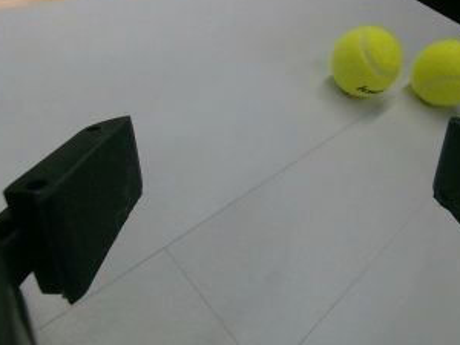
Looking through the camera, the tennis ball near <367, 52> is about 11.6 inches away.
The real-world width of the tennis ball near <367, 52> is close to 2.5 inches.
